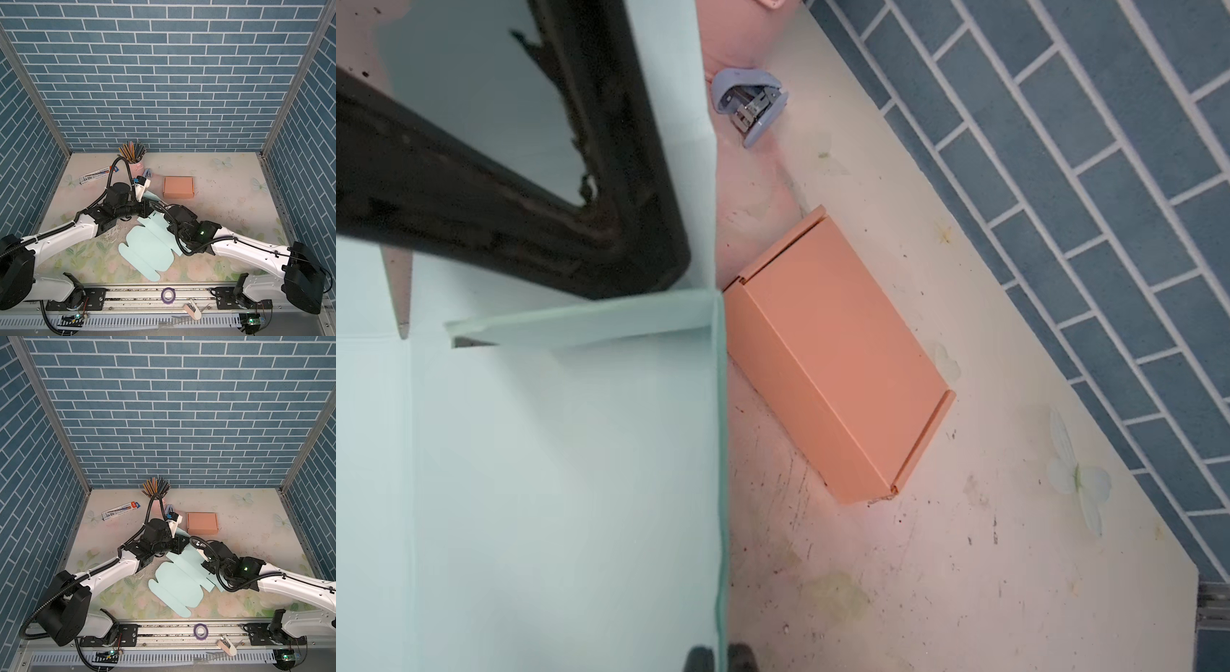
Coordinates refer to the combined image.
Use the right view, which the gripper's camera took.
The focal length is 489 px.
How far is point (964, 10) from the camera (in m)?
0.428
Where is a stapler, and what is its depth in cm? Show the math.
Pixel: (746, 106)
Edges: (726, 68), (770, 124)
Apparent span = √((770 − 726)² + (124 − 68)²) = 71 px
True span ≈ 4.9 cm
Distance from the camera = focal length × true span / apparent span = 489 × 4.9 / 71 = 33.7 cm
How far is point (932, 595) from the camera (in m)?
0.338
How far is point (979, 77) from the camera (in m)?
0.448
